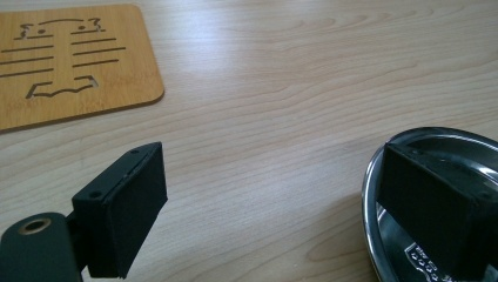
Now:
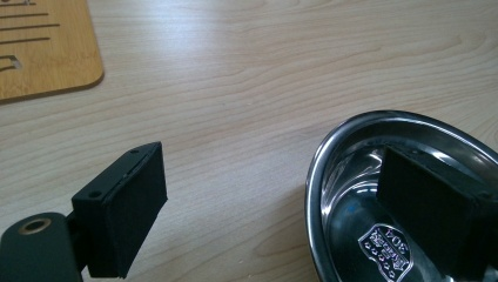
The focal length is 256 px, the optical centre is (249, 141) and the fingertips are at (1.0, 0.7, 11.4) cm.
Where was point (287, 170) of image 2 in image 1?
[332, 182]
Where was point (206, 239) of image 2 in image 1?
[263, 242]
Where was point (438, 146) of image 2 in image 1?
[484, 161]
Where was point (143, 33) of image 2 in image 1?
[195, 53]
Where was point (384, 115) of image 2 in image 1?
[430, 132]
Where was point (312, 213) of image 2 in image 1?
[370, 221]
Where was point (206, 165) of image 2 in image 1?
[258, 175]
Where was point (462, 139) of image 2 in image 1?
out of view
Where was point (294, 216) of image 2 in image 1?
[341, 225]
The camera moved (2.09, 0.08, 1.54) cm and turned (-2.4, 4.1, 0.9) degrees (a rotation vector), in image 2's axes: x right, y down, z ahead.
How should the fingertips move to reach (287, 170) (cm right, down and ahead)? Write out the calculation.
In image 1: (332, 182)
Lens distortion: small
Corrected for the turn = (332, 182) rotated by (2.4, -4.1, -0.9) degrees = (312, 169)
Shift in x = 312 - 287 = 25 px
Pixels from centre = 312 - 249 = 63 px
Depth = (focal length × move right - pixels from centre × move ahead) / shift = (256 × 2.09 - 63 × 1.54) / 25 = (535.04 - 97.02) / 25 = 438.02 / 25 = 17.5 cm
Right of the camera = (x - centre x) × depth / focal length = (287 - 249) × 17.5 / 256 = 2.6 cm
Down from the camera = (y - centre y) × depth / focal length = (170 - 141) × 17.5 / 256 = 2.0 cm
Offset = (right, down, depth) - fingertips = (2.6, 2.0, 17.5) - (1.0, 0.7, 11.4) = (1.6, 1.3, 6.1) cm
Between the fingers? no
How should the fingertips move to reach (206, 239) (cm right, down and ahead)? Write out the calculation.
In image 1: (263, 242)
Lens distortion: small
Corrected for the turn = (263, 242) rotated by (2.4, -4.1, -0.9) degrees = (246, 230)
Shift in x = 246 - 206 = 40 px
Pixels from centre = 246 - 249 = -3 px
Depth = (focal length × move right - pixels from centre × move ahead) / shift = (256 × 2.09 - (-3) × 1.54) / 40 = (535.04 - (-4.62)) / 40 = 539.66 / 40 = 13.5 cm
Right of the camera = (x - centre x) × depth / focal length = (206 - 249) × 13.5 / 256 = -2.3 cm
Down from the camera = (y - centre y) × depth / focal length = (239 - 141) × 13.5 / 256 = 5.2 cm
Offset = (right, down, depth) - fingertips = (-2.3, 5.2, 13.5) - (1.0, 0.7, 11.4) = (-3.3, 4.5, 2.1) cm
Between the fingers? no
